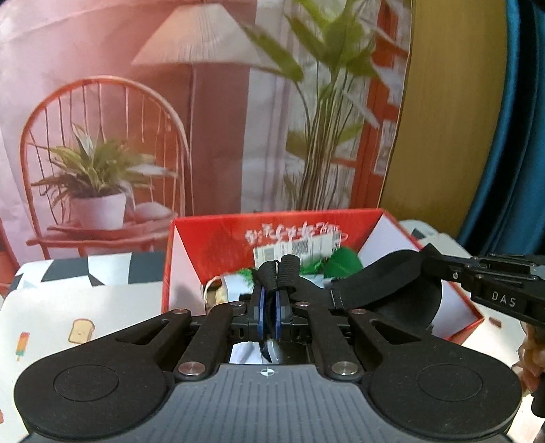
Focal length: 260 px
Give the depth of the surface at column 200, row 105 relative to the camera. Use a full sentence.
=> Seen from the camera, the surface at column 200, row 105 lies at a depth of 44 cm.
Report the depth difference of the surface at column 384, row 107 with respect to the surface at column 363, row 58. Use a full sentence.
=> The surface at column 384, row 107 is farther from the camera than the surface at column 363, row 58 by 8 cm.
dist the surface at column 166, row 163 to the surface at column 200, row 105? Use a full sentence.
=> The surface at column 200, row 105 lies at a distance from the surface at column 166, row 163 of about 14 cm.
Along the viewing direction, how far away is the surface at column 268, row 106? Use a full sentence.
=> The surface at column 268, row 106 appears at a camera distance of 48 cm.
Tell me the distance between the surface at column 384, row 107 and the surface at column 445, row 159. Use a full sentence.
=> The surface at column 445, row 159 lies at a distance from the surface at column 384, row 107 of about 23 cm.
Relative to the camera, is the surface at column 166, row 163 farther off than the surface at column 445, row 159?
=> no
How far does the camera sit from the surface at column 344, row 60? Use a full sentence.
=> The distance from the camera to the surface at column 344, row 60 is 46 cm.
How far is the surface at column 344, row 60 to the surface at column 268, row 106? Use a full sentence.
=> Taking depth into account, the surface at column 344, row 60 and the surface at column 268, row 106 are 20 cm apart.
